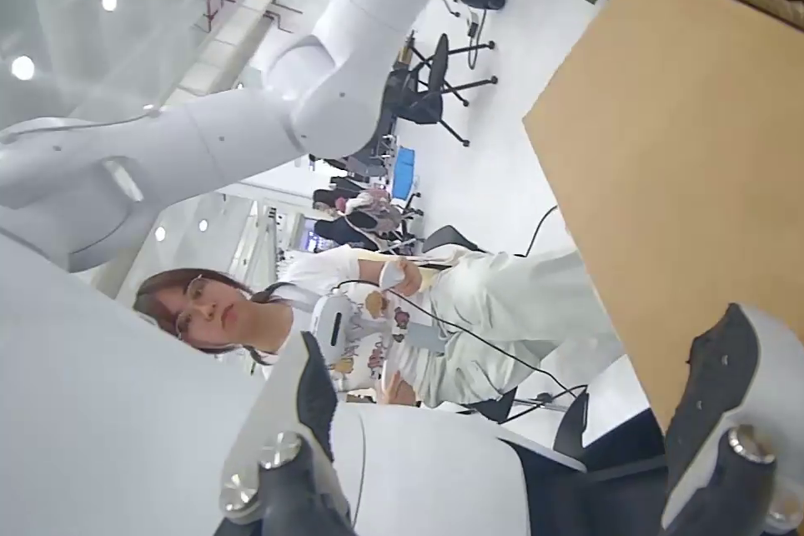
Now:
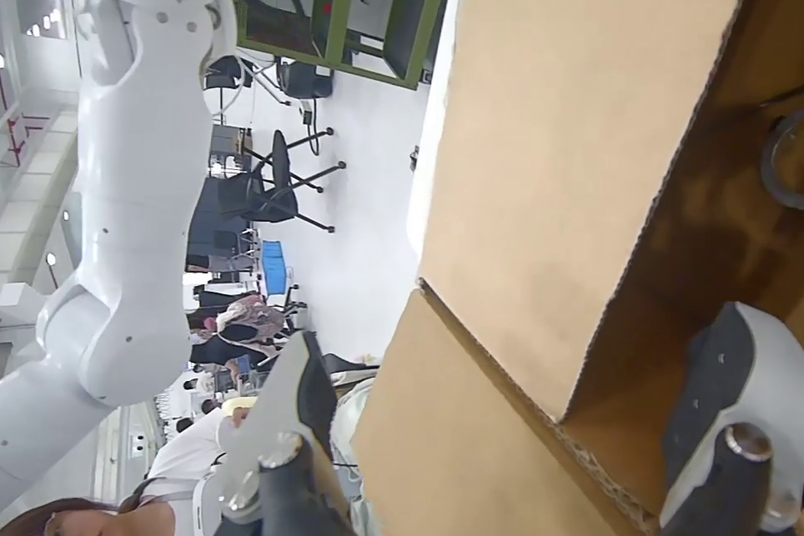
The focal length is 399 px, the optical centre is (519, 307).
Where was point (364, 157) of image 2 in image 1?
[517, 73]
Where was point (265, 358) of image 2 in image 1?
[378, 247]
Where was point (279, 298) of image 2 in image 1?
[401, 201]
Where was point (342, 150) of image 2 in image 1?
[498, 65]
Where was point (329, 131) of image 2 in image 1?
[491, 44]
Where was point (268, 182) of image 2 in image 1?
[422, 84]
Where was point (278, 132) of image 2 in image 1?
[444, 36]
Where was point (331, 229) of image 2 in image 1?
[466, 143]
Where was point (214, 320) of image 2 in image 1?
[345, 202]
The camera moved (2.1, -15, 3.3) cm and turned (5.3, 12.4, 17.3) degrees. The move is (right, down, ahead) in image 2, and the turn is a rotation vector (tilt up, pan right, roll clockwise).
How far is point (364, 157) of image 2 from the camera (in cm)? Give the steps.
Match in image 1: (517, 73)
Lens distortion: small
Without the rotation = (517, 73) rotated by (-5.3, -12.4, -17.3) degrees = (368, 135)
Shift in y = 135 - 157 = -22 px
Pixels from centre = 135 - 307 = -172 px
Depth = (focal length * move down - pixels from centre * move ahead) / shift = (399 * (-15) - (-172) * 3.3) / (-22) = (-5985 - (-567.6)) / (-22) = -5417.4 / (-22) = 246.2 cm
